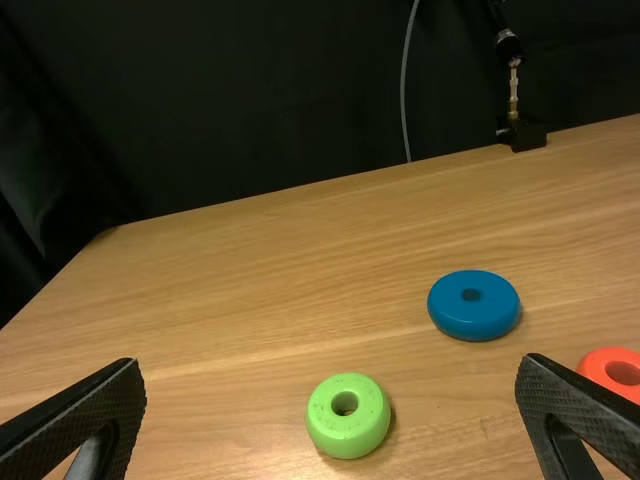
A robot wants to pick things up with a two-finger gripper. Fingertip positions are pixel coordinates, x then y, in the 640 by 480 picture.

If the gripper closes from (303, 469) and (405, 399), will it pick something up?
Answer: Yes

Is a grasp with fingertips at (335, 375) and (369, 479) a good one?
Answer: Yes

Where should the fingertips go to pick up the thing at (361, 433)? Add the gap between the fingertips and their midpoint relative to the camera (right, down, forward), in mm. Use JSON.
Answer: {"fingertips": [[292, 440], [406, 404]], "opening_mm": 74, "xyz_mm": [17, 114, 241]}

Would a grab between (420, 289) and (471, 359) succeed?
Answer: No

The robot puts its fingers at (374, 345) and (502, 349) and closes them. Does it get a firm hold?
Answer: No

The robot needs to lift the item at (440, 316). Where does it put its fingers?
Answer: [[414, 309], [535, 312]]

